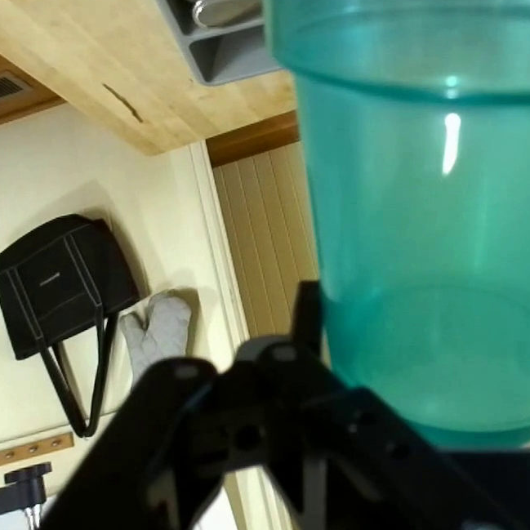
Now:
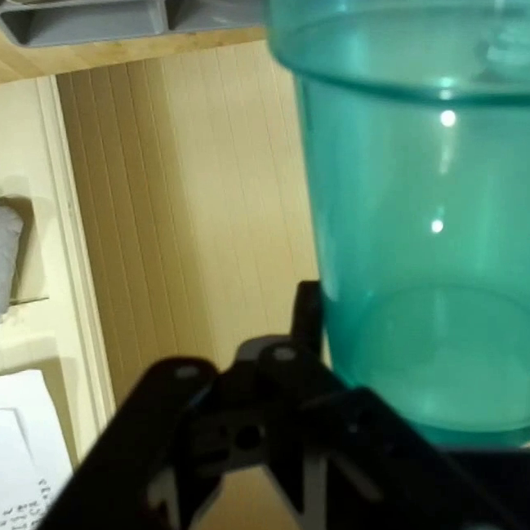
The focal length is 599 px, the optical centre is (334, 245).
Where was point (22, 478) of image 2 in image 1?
out of view
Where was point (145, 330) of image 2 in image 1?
hidden
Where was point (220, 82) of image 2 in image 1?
hidden
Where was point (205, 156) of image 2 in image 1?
hidden
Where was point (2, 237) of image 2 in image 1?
[173, 326]
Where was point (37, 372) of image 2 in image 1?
hidden
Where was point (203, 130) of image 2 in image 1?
hidden
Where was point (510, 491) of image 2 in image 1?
on the gripper
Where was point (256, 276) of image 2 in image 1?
hidden
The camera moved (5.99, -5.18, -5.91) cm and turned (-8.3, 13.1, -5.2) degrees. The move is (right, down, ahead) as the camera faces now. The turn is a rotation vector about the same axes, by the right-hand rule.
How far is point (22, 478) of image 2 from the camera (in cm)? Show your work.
Match in image 1: out of view, so can't triangulate
Depth ≈ 186.0 cm
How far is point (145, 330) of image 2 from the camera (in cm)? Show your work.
Match in image 1: hidden, so can't triangulate
Depth ≈ 269.8 cm
